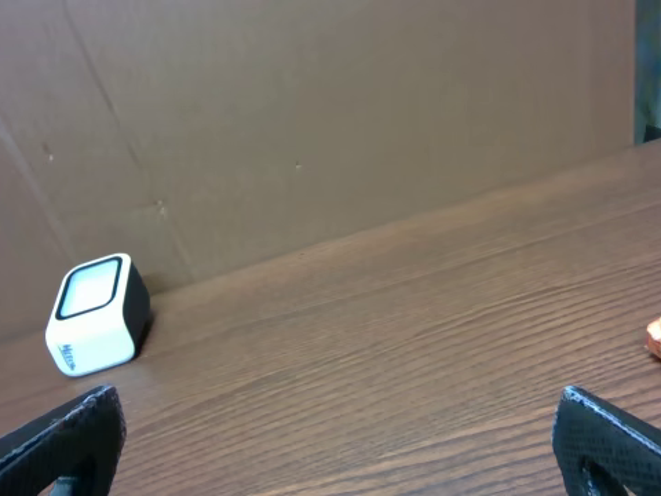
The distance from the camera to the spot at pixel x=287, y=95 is 22 in.
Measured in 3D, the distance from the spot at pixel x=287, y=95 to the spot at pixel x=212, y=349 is 12 in.
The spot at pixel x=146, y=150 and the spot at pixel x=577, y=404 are 23 in apart.
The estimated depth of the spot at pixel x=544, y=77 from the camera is 23 in.
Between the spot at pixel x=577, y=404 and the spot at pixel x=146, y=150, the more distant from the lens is the spot at pixel x=146, y=150.
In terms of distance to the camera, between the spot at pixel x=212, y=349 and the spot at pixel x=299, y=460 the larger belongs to the spot at pixel x=212, y=349.
